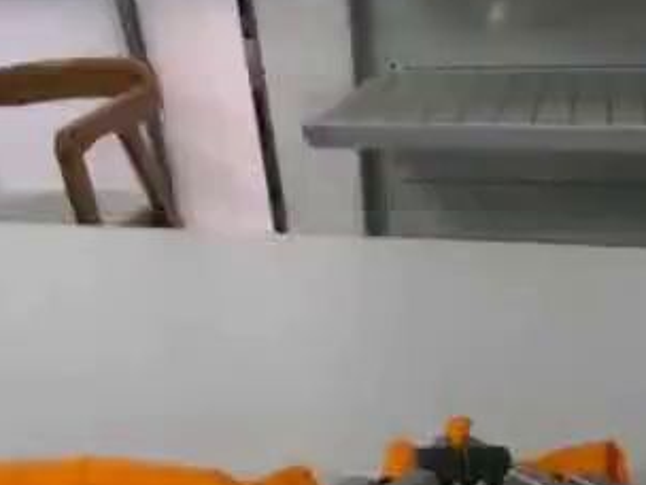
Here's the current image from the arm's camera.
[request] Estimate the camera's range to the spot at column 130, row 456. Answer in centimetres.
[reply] It's 35.4 cm away.
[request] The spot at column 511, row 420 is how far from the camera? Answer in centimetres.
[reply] Its depth is about 33.3 cm.
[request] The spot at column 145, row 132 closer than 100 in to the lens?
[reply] Yes.
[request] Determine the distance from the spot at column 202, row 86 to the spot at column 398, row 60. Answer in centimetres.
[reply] The distance is about 64.4 cm.
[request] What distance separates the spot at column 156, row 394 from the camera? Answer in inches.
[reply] 15.8 in, roughly.
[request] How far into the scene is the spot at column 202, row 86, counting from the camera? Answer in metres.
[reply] About 1.904 m from the camera.
